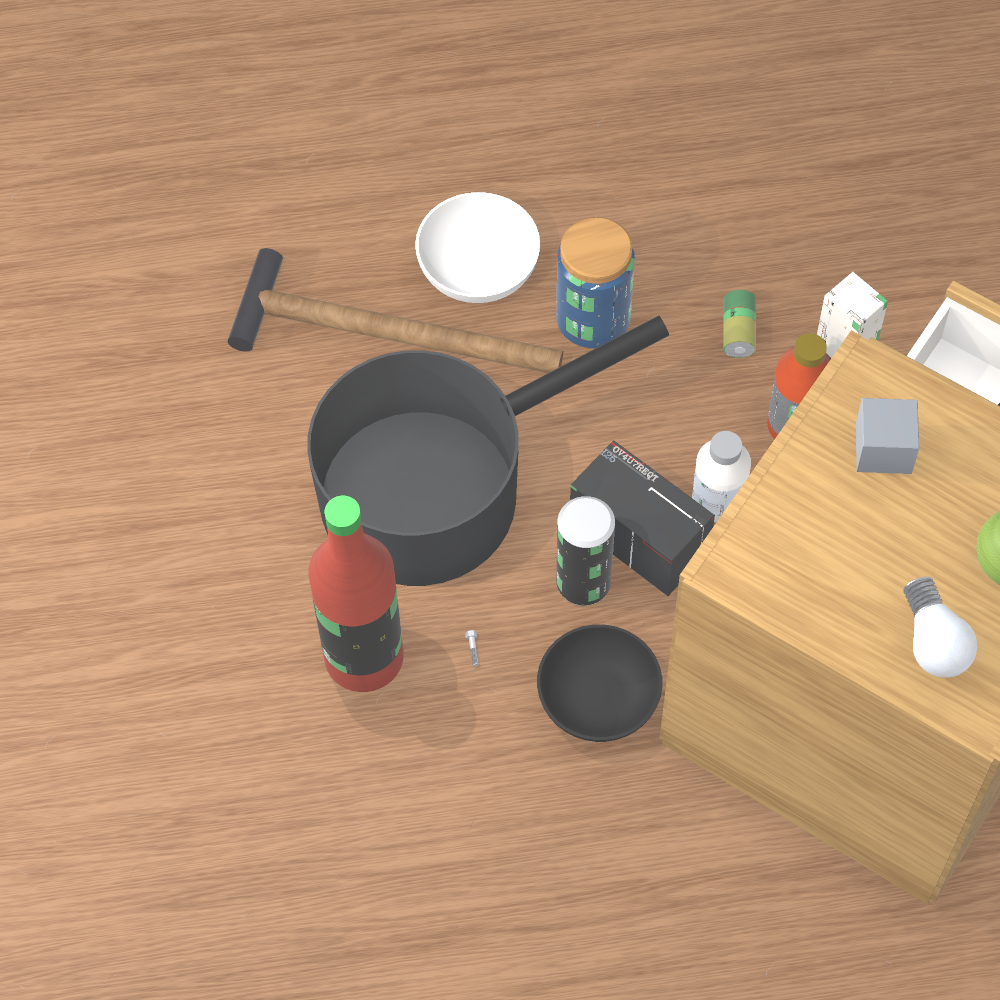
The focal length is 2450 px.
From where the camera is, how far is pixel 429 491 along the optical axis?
2.414 meters

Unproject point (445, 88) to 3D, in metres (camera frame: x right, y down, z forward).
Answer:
(-0.059, -0.444, 2.645)

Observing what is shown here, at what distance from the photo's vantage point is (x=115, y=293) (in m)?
2.529

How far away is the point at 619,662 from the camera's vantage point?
2323 mm

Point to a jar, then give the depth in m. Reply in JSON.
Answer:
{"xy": [594, 282], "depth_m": 2.381}

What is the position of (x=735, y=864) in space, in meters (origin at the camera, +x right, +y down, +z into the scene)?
(0.215, 0.333, 2.237)

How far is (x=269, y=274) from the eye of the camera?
8.232ft

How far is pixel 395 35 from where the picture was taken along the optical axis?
2.678 m

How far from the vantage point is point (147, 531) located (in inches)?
94.54

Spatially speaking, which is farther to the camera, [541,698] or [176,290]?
[176,290]

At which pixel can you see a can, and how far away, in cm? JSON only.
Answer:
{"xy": [585, 550], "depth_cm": 224.8}

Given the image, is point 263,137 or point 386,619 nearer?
point 386,619

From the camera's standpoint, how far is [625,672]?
7.613ft

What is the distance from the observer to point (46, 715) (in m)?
2.313

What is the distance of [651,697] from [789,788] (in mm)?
170

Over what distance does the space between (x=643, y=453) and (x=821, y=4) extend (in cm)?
59.8

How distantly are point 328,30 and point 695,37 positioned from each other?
0.401 m

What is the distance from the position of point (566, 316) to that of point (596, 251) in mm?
95

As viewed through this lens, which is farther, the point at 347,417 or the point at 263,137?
the point at 263,137
